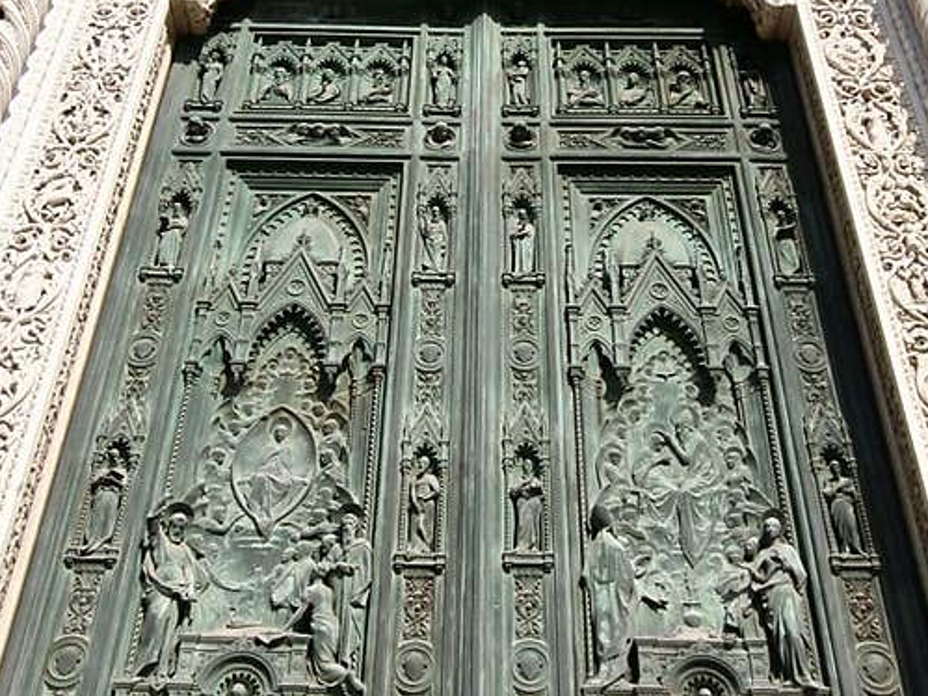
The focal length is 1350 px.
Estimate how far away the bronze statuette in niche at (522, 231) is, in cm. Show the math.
Edges: (521, 195), (524, 278)
True span: about 37.6 cm
Apparent span = sqrt((524 - 521)^2 + (278 - 195)^2) = 83 px
Depth = focal length * true span / apparent span = 1350 * 37.6 / 83 = 611.6 cm
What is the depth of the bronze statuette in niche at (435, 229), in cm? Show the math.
Edges: (435, 190), (435, 277)
True span: about 39.1 cm
Apparent span = 277 - 190 = 87 px
Depth = focal length * true span / apparent span = 1350 * 39.1 / 87 = 606.7 cm
